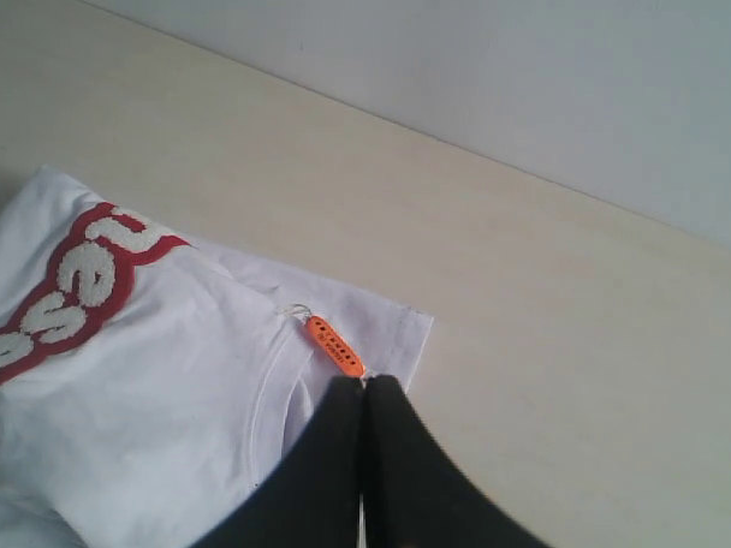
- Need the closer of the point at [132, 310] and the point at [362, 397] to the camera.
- The point at [362, 397]
